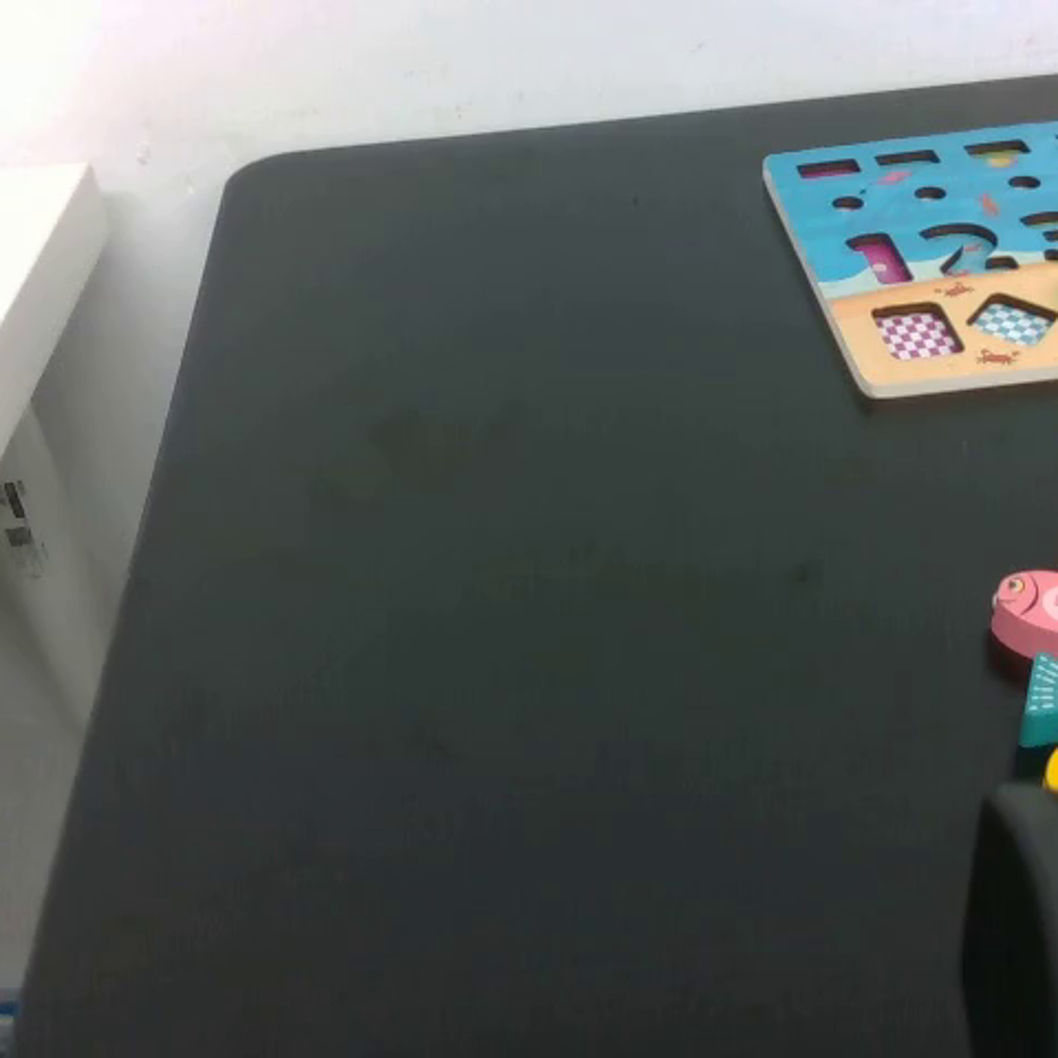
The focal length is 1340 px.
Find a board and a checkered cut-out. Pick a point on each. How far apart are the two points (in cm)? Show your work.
Board: at (944, 247), depth: about 54.4 cm
Checkered cut-out: at (915, 336), depth: about 49.8 cm
Gap in the image plane: about 4.9 cm
Depth gap = 54.4 - 49.8 = 4.6 cm
Straight-line distance = sqrt(gap in the image plane^2 + depth gap^2) = sqrt(4.9^2 + 4.6^2) = 6.7 cm
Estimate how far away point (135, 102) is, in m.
0.650
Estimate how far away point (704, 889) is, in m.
0.321
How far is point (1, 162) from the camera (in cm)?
66.3
